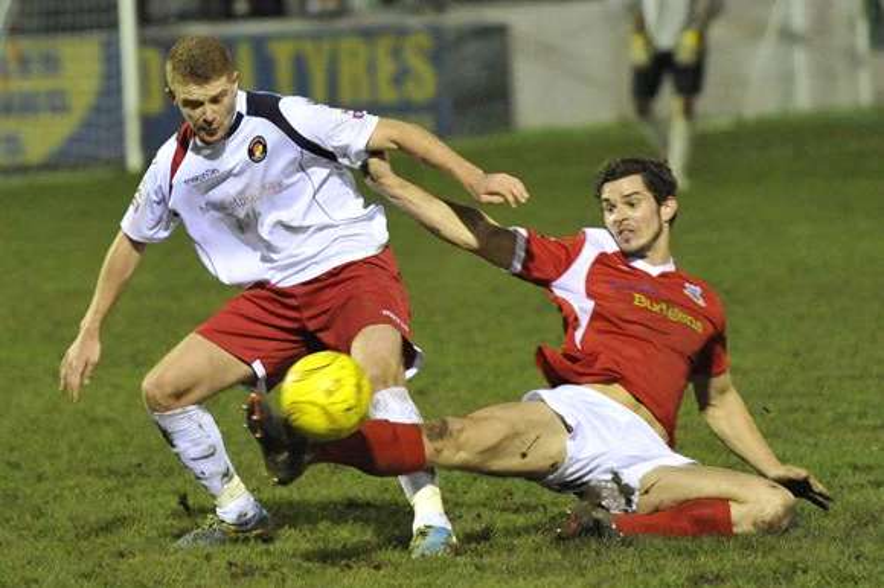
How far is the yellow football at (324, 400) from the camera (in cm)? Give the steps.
Opposite edges: (276, 395), (372, 395)
Physical span ≈ 27.6 cm
Apparent span = 372 − 276 = 96 px
Focal length ≈ 4320 px
Distance from the camera = focal length × physical span ÷ apparent span = 4320 × 27.6 ÷ 96 = 1242.0 cm
